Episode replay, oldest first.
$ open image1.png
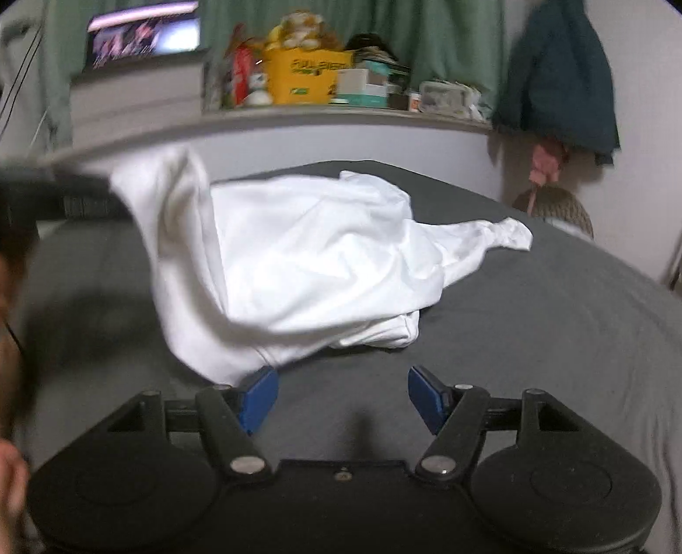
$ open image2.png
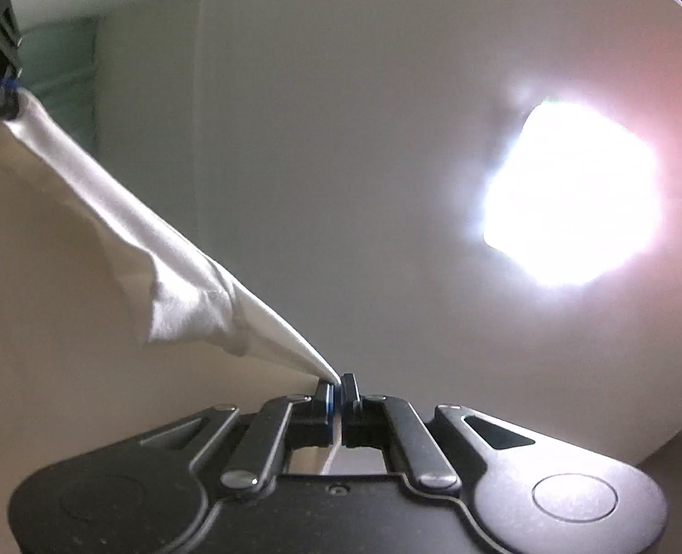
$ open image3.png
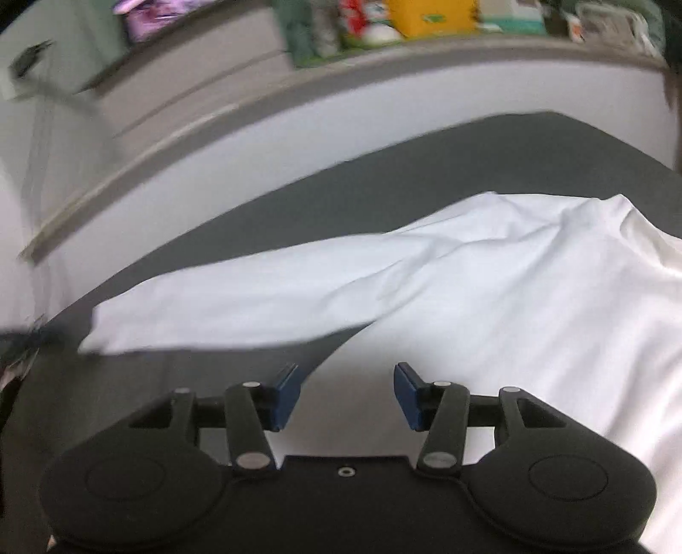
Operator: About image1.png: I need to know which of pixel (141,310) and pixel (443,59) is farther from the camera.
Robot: pixel (443,59)
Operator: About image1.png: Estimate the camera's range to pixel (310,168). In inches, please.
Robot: 29.6
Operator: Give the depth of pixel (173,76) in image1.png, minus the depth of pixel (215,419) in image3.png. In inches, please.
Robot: 15.3
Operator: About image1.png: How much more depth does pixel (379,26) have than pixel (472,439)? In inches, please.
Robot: 47.1
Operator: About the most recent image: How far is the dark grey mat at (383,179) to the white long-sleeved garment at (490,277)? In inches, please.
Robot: 8.6
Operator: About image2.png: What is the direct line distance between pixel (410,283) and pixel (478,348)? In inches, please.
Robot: 16.2
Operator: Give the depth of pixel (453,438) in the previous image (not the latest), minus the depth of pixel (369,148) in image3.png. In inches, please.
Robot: -14.0
